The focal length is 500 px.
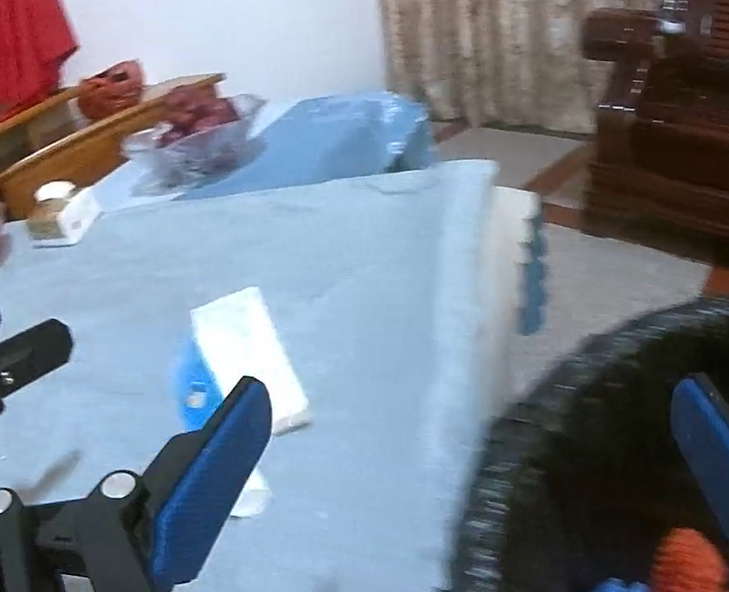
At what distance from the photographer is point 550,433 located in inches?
9.22

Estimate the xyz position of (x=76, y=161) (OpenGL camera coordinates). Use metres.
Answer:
(-0.894, 0.362, -1.294)

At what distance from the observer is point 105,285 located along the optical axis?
1.776 ft

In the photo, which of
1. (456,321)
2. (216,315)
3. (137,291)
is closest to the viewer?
(456,321)

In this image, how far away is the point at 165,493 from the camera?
7.6cm

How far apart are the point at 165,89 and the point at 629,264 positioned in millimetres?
1577

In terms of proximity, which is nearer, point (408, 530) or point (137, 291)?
point (408, 530)

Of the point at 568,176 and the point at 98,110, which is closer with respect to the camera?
the point at 98,110

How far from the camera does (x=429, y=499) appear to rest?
0.761ft

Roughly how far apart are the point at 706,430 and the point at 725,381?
0.831ft

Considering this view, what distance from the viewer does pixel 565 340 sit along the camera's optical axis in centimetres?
101.7

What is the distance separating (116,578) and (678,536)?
0.420 m

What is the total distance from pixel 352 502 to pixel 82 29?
73.65 inches

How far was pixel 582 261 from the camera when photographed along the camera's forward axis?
4.034ft

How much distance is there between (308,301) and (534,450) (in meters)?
0.247

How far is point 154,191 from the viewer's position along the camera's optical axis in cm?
80.7

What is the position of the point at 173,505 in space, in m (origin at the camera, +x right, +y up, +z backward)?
(-0.033, -0.035, -0.074)

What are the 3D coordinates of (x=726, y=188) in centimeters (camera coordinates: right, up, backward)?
(85.4, 24.2, -94.2)

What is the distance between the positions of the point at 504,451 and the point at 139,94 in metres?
1.608

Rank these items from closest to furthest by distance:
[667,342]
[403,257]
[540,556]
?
[540,556], [667,342], [403,257]

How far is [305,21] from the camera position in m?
2.130

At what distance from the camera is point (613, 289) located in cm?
111.0

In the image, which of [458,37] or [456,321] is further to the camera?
[458,37]
